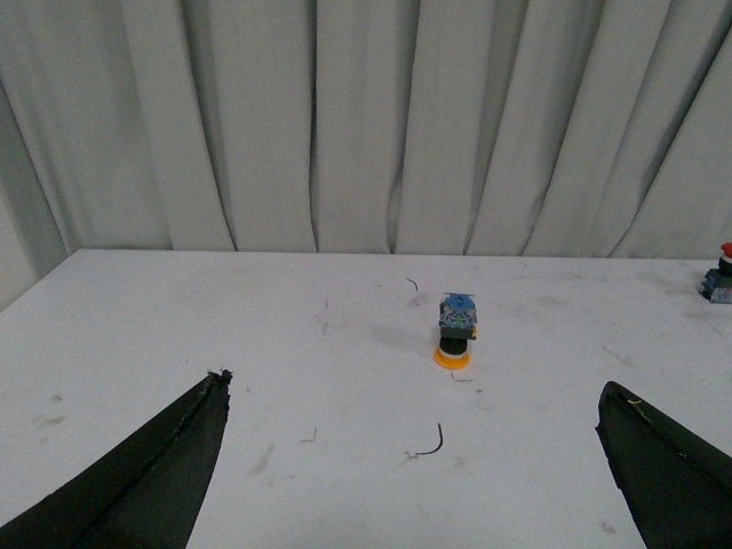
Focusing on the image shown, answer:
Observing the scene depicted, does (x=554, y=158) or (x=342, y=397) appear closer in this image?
(x=342, y=397)

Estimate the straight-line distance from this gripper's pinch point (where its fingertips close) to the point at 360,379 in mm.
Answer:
375

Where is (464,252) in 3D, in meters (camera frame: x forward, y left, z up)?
(0.703, -0.151, 0.044)

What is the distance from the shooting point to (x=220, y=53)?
516 millimetres

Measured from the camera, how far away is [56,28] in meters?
0.50

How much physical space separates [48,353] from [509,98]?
0.59 metres

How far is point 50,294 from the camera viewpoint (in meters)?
0.59

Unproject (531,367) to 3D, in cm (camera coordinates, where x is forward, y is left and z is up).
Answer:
(49.0, -17.7, -9.4)

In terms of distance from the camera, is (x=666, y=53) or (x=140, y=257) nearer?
(x=666, y=53)

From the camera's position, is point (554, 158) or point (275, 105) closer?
point (275, 105)

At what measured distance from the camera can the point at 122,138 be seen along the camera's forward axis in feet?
1.92

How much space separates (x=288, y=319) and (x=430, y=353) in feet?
0.57

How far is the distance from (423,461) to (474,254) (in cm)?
39.1

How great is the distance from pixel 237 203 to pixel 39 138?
25.2cm

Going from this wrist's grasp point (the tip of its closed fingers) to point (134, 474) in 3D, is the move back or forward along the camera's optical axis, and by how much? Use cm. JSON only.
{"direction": "back", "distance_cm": 3.4}

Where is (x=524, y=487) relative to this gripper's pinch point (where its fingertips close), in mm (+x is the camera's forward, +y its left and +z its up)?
(263, -118, -145)

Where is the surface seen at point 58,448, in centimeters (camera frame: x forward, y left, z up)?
(38.4, 26.2, -14.3)

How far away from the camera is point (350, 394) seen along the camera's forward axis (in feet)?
1.48

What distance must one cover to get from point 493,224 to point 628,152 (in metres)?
0.19

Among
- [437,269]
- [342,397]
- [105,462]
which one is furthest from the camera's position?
[437,269]

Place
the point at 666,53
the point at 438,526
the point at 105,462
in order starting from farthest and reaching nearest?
the point at 666,53 > the point at 438,526 > the point at 105,462

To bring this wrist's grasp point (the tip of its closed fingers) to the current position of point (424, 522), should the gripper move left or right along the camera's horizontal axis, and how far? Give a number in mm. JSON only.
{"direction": "right", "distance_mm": 34}

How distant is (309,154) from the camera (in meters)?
0.60

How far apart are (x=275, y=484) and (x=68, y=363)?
0.916ft

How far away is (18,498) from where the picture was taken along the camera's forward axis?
0.34 m

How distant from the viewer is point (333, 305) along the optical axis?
57.9cm

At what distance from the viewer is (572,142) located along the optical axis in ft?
1.88
